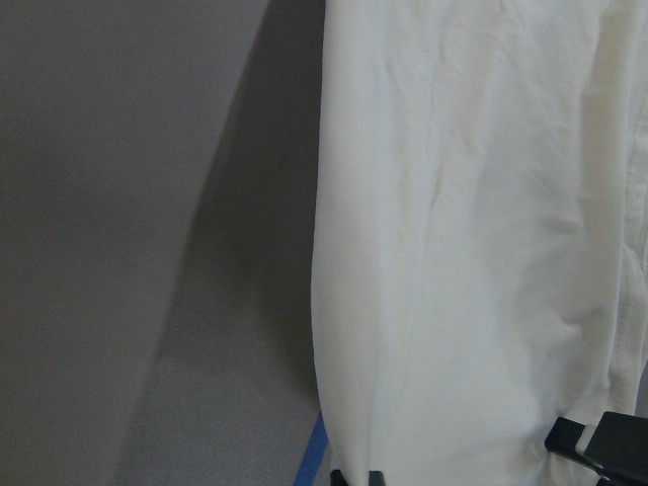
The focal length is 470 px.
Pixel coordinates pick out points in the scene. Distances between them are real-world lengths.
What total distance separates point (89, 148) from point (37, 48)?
43mm

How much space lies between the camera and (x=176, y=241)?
20.5cm

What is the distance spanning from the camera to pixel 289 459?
224 millimetres

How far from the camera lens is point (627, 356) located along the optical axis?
0.967 ft

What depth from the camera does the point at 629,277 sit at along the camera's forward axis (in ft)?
1.008

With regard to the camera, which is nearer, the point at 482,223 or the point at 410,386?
the point at 410,386

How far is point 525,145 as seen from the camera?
0.905 feet

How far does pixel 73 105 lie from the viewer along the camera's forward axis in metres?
0.191

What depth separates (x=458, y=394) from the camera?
9.72 inches

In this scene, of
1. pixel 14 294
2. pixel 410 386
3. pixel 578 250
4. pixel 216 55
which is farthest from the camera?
pixel 578 250

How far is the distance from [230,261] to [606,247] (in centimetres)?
22.9

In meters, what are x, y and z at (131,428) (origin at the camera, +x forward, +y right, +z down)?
(0.198, -0.081, 0.077)

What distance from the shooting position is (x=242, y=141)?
21.7cm

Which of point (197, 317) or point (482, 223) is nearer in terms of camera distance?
point (197, 317)

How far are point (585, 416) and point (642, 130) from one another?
19.7 centimetres

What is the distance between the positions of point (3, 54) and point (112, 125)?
0.046 metres

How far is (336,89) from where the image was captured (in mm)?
173

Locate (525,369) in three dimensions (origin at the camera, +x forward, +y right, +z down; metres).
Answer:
(0.268, 0.115, 0.070)

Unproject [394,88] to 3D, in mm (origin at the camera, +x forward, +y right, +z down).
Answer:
(233, 35, -78)

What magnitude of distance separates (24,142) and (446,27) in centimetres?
20.9

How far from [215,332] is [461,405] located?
0.133 m

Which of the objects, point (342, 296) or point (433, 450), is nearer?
point (342, 296)

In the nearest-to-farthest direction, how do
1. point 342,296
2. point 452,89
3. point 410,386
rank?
point 342,296 < point 410,386 < point 452,89
